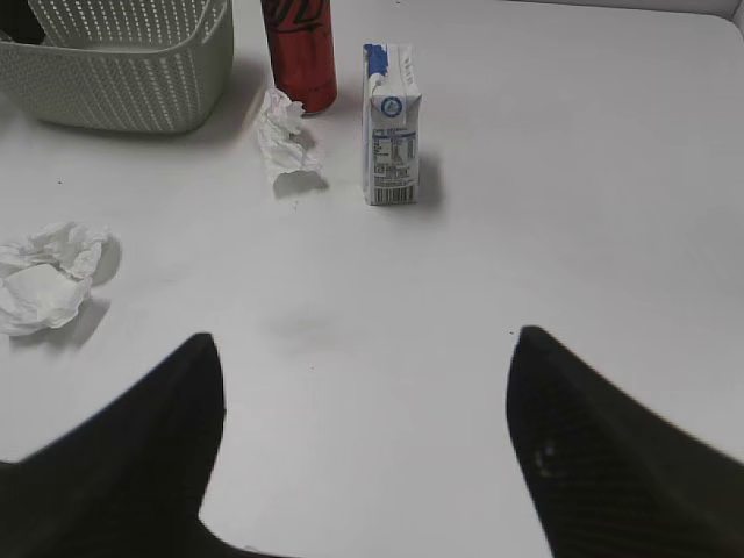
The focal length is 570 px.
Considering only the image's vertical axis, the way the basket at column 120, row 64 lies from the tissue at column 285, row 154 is up.
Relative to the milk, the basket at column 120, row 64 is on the left in the image.
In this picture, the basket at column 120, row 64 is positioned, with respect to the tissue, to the left.
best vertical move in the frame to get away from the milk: down
